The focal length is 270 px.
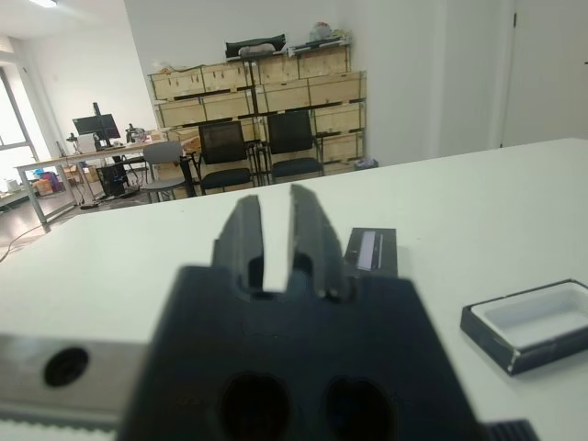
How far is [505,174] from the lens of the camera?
1.812 ft

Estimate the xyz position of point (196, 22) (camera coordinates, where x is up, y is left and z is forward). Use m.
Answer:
(1.884, 0.772, 2.544)

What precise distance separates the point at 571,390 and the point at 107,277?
44.6cm

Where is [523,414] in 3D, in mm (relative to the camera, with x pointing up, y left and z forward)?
(-110, -140, 148)

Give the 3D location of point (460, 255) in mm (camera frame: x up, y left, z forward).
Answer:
(-38, -205, 303)

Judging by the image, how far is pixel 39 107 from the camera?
3.44 metres

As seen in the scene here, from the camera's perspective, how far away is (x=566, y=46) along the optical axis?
5.054ft

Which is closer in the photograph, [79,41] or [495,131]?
[495,131]

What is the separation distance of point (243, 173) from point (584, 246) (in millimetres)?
2139

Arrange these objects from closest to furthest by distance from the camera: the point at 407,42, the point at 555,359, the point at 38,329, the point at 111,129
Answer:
the point at 555,359 → the point at 38,329 → the point at 407,42 → the point at 111,129

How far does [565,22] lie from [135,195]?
3.83m

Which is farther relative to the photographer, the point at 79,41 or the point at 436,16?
the point at 79,41

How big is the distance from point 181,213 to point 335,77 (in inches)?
94.30

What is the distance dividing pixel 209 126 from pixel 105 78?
2.15 metres

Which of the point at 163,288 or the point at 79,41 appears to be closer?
the point at 163,288

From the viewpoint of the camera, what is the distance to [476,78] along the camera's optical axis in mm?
2197

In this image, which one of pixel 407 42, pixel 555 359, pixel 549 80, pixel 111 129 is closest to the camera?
pixel 555 359

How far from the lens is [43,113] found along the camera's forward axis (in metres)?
3.47

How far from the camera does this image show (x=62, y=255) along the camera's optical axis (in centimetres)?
42.6

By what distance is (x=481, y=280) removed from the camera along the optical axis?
26.0cm

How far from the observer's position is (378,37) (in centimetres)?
226.6

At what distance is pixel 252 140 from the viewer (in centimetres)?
255.9

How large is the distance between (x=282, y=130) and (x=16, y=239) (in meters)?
2.61
